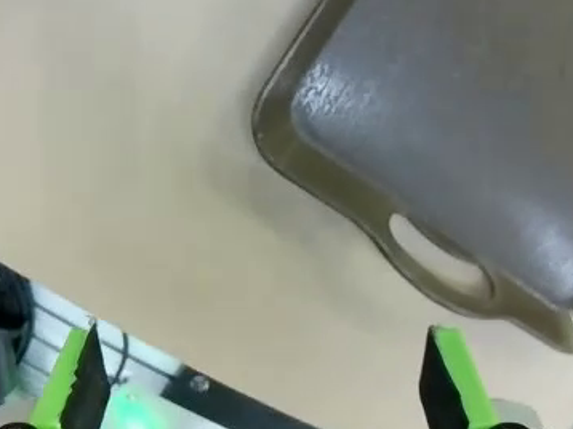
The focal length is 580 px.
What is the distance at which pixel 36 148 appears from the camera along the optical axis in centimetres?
29.3

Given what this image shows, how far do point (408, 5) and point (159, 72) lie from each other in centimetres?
13.9

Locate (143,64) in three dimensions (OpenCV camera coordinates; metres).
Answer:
(-0.074, -0.077, 0.288)

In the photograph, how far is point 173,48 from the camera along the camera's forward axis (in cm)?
28.8

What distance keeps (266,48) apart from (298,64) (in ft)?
0.073

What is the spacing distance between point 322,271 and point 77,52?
18.4cm

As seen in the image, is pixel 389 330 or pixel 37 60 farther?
pixel 389 330

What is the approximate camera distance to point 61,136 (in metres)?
0.293

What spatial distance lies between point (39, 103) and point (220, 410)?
0.345 metres

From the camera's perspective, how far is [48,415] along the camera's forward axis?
102mm

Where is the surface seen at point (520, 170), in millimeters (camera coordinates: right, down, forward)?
(143, -25, 335)

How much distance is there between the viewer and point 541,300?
365 millimetres

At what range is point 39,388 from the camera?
0.500 m

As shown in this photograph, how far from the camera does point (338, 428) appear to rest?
374 millimetres

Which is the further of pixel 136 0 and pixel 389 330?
pixel 389 330

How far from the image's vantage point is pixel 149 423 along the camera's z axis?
512 millimetres

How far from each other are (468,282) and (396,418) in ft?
0.359

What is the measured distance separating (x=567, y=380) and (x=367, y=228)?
0.227 metres

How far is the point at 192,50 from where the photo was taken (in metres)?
0.290

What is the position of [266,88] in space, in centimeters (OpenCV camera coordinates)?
(-0.9, -6.0, 27.2)
